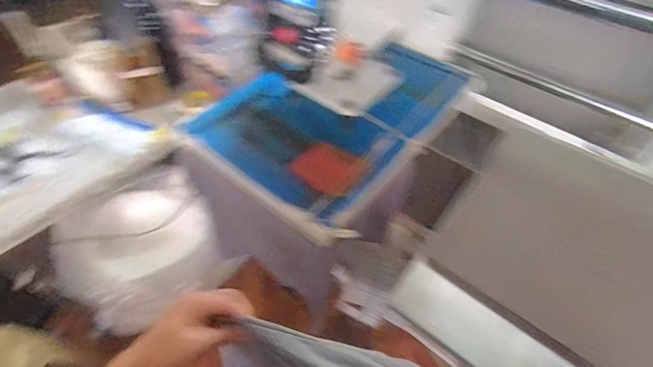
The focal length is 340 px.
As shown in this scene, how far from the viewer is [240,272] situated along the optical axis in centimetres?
139.8

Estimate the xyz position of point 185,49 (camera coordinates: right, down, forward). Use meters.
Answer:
(-0.430, -0.410, 1.044)

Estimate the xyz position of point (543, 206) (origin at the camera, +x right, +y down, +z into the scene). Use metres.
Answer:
(0.493, 0.053, 0.777)

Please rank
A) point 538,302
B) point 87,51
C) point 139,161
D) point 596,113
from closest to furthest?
point 538,302 < point 596,113 < point 139,161 < point 87,51

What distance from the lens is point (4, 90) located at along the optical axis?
1086 mm

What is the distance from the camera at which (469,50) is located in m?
0.97

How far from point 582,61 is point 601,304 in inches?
21.80

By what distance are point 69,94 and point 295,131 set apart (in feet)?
2.70

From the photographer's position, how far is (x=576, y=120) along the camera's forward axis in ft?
2.80

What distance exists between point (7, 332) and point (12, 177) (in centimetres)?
43.8

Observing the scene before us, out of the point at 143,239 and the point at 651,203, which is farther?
the point at 143,239

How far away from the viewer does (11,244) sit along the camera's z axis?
794 mm

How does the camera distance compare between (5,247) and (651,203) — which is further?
(5,247)

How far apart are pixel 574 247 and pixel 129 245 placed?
50.11 inches

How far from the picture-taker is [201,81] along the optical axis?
3.635 feet

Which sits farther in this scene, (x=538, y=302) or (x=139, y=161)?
(x=139, y=161)

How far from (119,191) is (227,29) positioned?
0.66 metres

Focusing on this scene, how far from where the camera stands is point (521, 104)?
87.9cm

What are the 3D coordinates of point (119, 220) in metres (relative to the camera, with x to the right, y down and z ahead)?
(-0.701, 0.126, 1.160)

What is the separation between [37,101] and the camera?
1.05 metres

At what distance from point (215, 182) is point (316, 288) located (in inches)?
21.90

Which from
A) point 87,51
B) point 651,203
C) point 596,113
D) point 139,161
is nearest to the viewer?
point 651,203

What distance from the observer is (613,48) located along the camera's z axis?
76.3 cm
